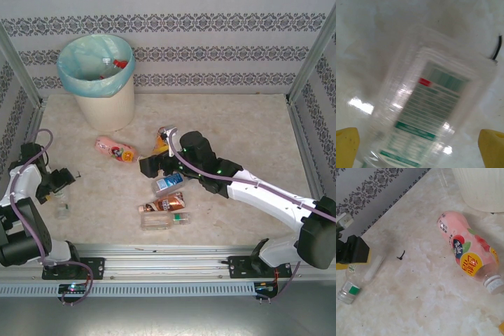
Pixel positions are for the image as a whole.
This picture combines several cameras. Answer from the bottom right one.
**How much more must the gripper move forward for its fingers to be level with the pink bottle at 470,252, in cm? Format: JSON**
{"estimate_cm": 21.6}

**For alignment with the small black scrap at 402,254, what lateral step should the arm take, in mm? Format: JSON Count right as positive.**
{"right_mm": -36}

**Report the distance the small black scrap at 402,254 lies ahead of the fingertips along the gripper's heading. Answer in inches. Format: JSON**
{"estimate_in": 14.1}

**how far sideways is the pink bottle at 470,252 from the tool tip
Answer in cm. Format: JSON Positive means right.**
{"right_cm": 9.6}

